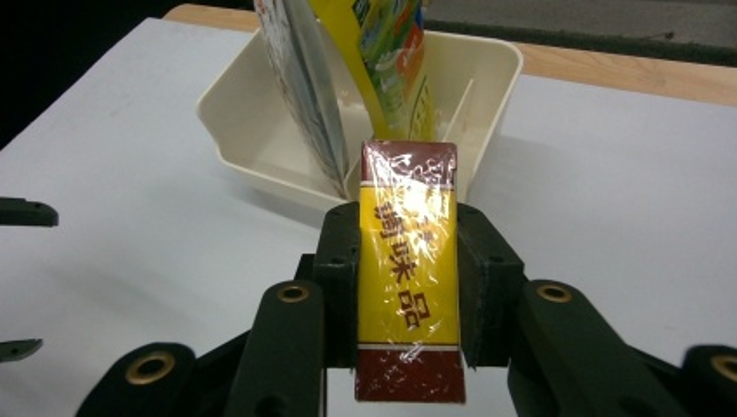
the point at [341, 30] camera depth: 15 cm
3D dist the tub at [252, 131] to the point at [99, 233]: 19 cm
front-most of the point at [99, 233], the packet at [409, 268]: The packet at [409, 268]
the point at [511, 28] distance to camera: 132 cm
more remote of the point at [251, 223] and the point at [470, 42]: The point at [251, 223]
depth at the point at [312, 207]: 34 cm
